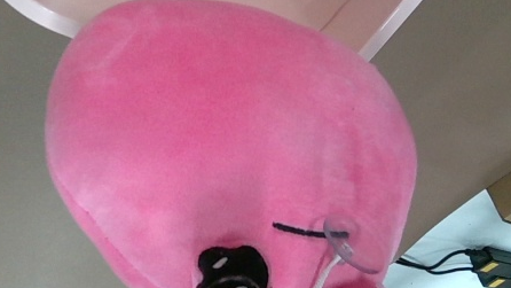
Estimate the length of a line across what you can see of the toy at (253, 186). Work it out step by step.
Physical size ≈ 15.2 cm
Edges: (92, 238), (412, 136)
Size in pixels = √((412 − 92)² + (238 − 136)²) = 336 px
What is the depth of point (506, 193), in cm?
63.3
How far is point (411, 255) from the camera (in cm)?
78.7
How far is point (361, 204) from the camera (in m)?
0.177
